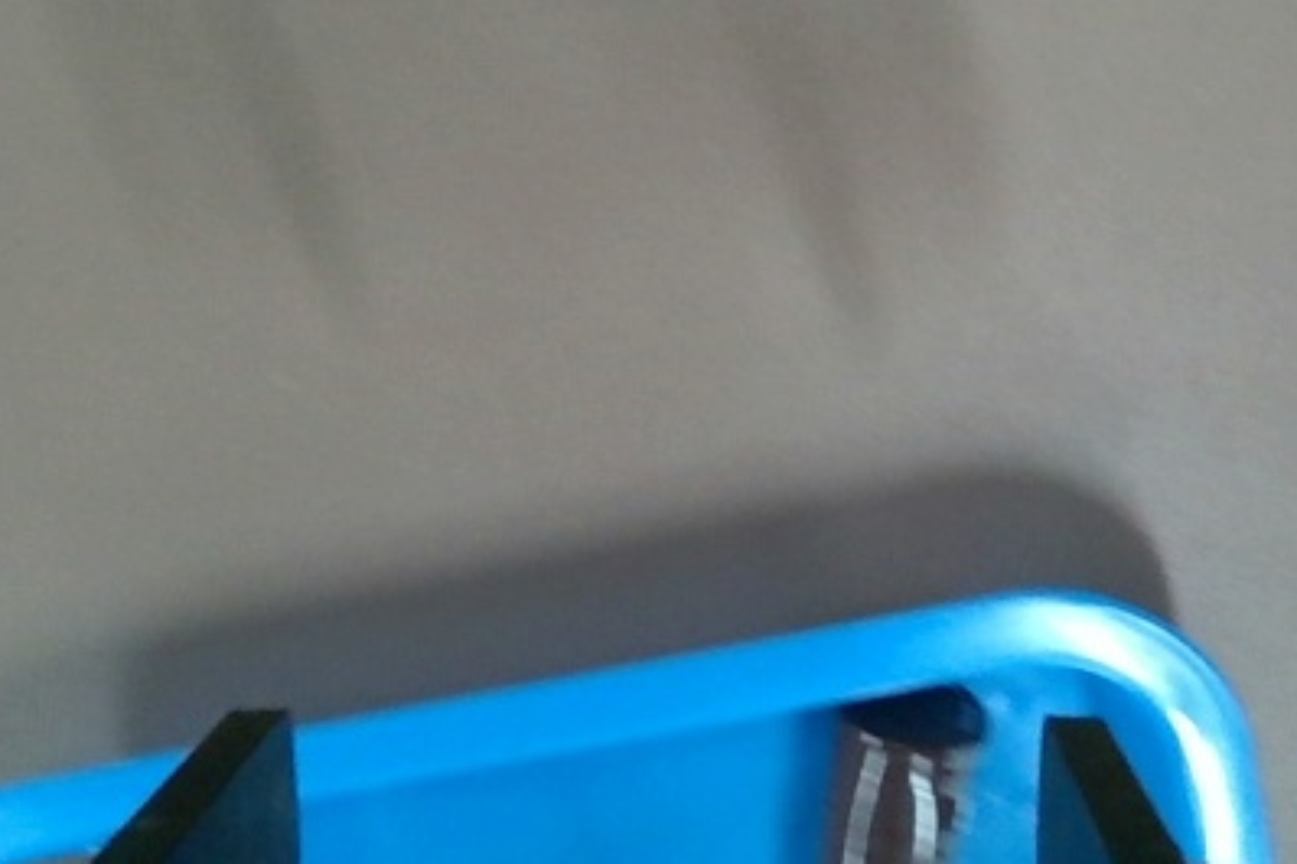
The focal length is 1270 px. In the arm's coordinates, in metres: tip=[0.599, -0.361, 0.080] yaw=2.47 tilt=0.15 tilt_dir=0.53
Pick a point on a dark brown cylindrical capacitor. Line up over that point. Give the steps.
Dark brown cylindrical capacitor: pixel (907, 748)
Going straight down, the gripper lands at: (717, 525)
Error right in the image ≈ 0.035 m
Error up in the image ≈ -0.030 m
Image right, in the arm's axes = (cos(yaw), sin(yaw)) = (cos(2.47), sin(2.47)) = (-0.783, 0.622)
Image up, in the arm's axes = (-sin(yaw), cos(yaw)) = (-0.622, -0.783)
Move = error right * image right + error up * image up = 0.035 * (-0.783, 0.622) + (-0.030) * (-0.622, -0.783) = (-0.009, 0.045) m
Goal = tip + move = (0.599, -0.361) + (-0.009, 0.045) = (0.590, -0.316) m
Distance to move = sqrt((-0.009)^2 + 0.045^2) = 0.046 m
Already lined up (within 0.02 m)? 0.046 >= 0.02, so no
